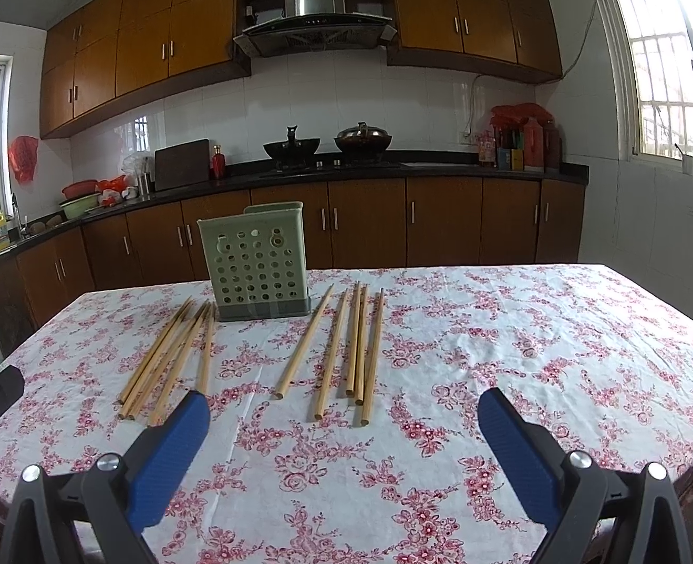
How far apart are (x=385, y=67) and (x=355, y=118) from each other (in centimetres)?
43.4

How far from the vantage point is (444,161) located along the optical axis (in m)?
2.031

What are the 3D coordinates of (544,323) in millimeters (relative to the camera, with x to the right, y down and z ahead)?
(270, 52, 378)

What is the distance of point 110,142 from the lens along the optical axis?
1823 mm

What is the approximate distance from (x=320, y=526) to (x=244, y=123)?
2.202 meters

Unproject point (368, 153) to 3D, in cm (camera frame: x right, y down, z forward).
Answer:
(11.9, -71.2, 169.7)

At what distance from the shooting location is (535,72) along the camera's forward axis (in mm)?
1524

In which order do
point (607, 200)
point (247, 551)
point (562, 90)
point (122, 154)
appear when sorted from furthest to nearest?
point (122, 154) → point (562, 90) → point (607, 200) → point (247, 551)

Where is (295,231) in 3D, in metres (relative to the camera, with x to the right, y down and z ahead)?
(-0.062, -0.062, 0.389)

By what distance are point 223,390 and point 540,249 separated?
1.905m

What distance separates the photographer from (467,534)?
14.5 cm

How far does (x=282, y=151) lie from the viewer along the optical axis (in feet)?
5.297

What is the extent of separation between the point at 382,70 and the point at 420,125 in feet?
1.501

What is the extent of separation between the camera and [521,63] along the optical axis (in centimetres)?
145.0

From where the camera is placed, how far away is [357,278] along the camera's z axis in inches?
21.67

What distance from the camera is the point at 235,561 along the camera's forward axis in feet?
0.431

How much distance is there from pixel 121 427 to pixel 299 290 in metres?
0.277

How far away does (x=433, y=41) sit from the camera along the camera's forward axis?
141.7 centimetres

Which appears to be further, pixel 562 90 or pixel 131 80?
pixel 562 90

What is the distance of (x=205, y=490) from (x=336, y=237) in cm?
147.7

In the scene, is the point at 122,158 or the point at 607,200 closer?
the point at 607,200

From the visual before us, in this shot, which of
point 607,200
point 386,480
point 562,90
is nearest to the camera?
point 386,480
